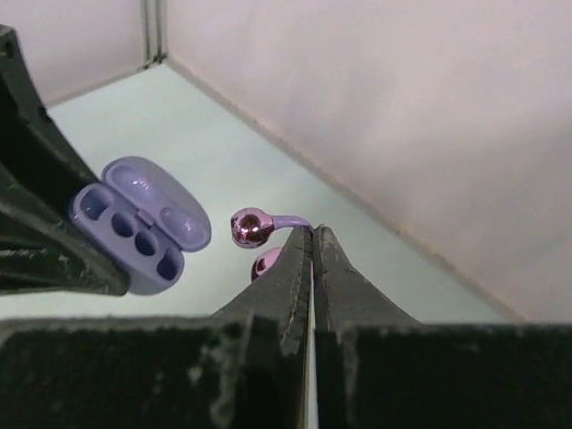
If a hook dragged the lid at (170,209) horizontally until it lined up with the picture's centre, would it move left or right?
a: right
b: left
a
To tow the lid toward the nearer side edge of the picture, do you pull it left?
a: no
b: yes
b
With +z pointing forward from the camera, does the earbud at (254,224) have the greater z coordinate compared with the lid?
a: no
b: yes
a
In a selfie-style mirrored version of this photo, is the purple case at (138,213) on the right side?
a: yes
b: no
a
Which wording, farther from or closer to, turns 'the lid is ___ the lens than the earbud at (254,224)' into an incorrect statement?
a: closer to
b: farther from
a
